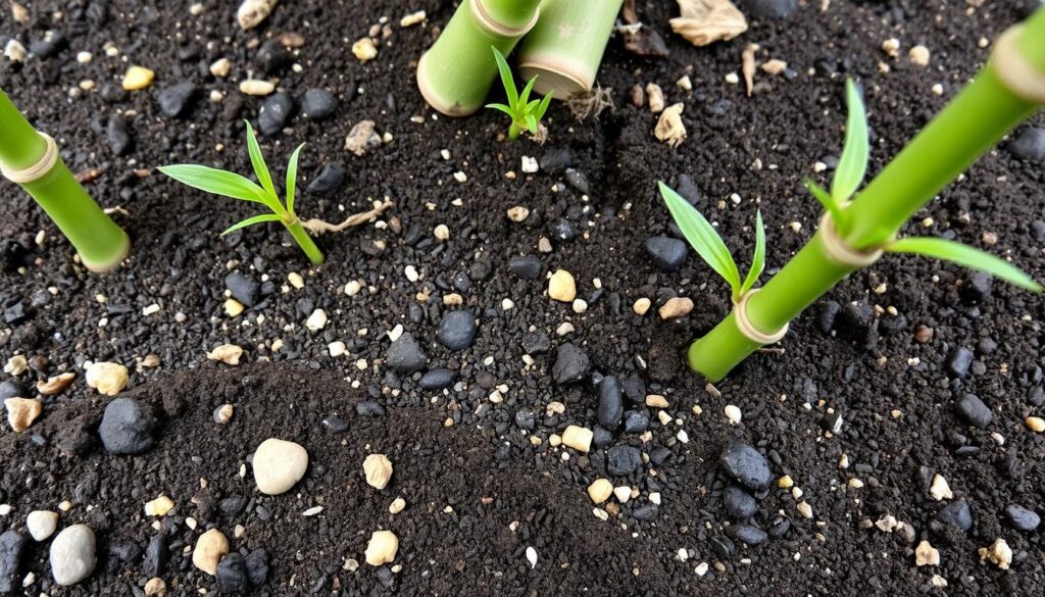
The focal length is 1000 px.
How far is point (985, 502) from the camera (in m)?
0.564
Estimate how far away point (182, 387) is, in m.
0.568
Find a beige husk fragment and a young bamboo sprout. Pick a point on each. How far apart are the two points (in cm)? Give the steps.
Beige husk fragment: at (347, 222), depth ≈ 60.4 cm
Young bamboo sprout: at (253, 191), depth ≈ 53.5 cm
Gap in the image plane ≈ 4.0 cm
Depth gap = 60.4 − 53.5 = 6.9 cm
Straight-line distance = √(gap in the image plane² + depth gap²) = √(4.0² + 6.9²) = 8.0 cm
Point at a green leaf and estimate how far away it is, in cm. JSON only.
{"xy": [852, 148], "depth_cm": 42.2}
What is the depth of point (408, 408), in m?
0.573
